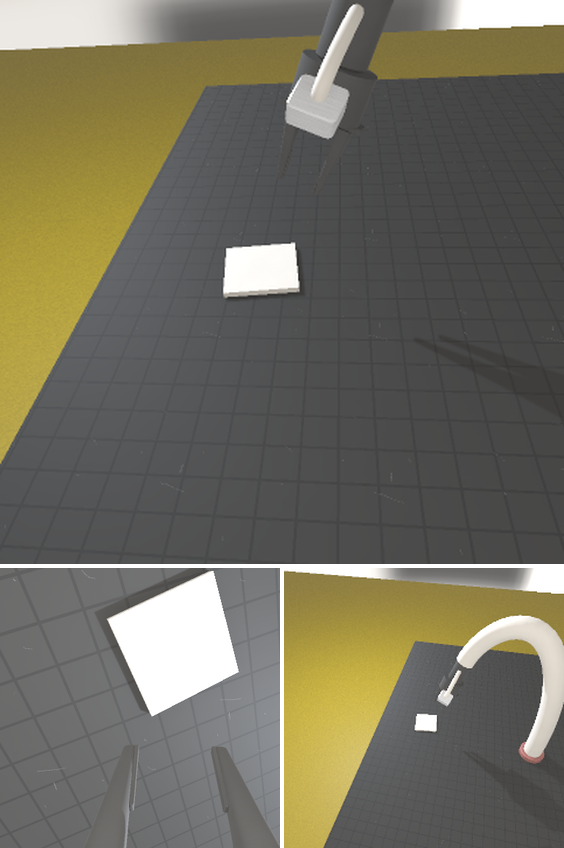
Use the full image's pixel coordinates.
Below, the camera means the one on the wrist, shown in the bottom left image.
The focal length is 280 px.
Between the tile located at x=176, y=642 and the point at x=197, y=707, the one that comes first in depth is the tile located at x=176, y=642.
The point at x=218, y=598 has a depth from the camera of 22.6cm.
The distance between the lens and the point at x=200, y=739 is 28.3cm.
